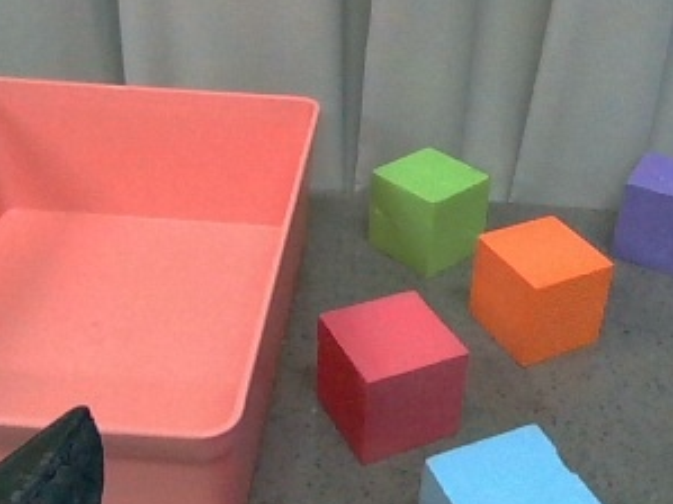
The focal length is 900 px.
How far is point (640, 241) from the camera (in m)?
0.643
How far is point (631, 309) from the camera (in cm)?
60.5
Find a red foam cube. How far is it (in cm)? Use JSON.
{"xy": [392, 361], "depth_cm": 45.2}
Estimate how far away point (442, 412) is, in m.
0.477
